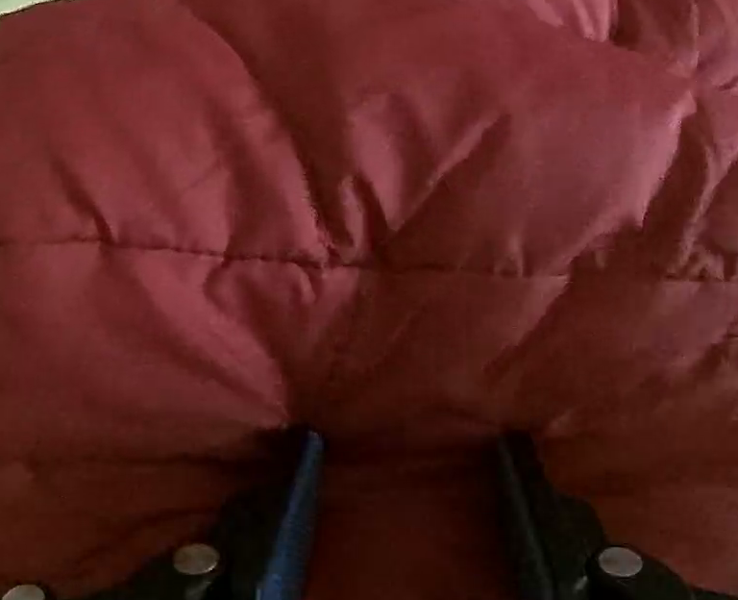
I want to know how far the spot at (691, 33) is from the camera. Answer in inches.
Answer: 8.5 in
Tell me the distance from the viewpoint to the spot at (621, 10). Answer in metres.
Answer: 0.218 m
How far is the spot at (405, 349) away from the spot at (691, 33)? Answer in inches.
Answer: 8.5 in
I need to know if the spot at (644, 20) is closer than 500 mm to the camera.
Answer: yes
